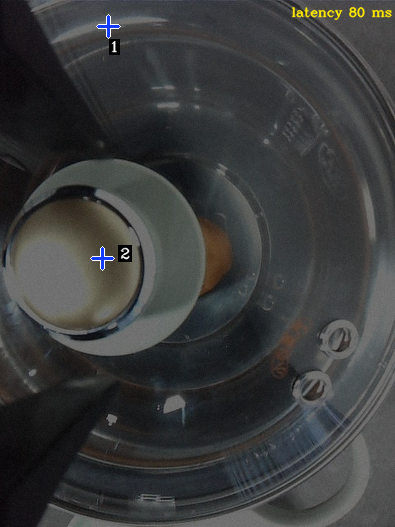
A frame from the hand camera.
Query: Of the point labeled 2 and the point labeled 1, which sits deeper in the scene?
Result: the point labeled 1
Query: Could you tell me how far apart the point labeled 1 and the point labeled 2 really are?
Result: 0.127 meters or so.
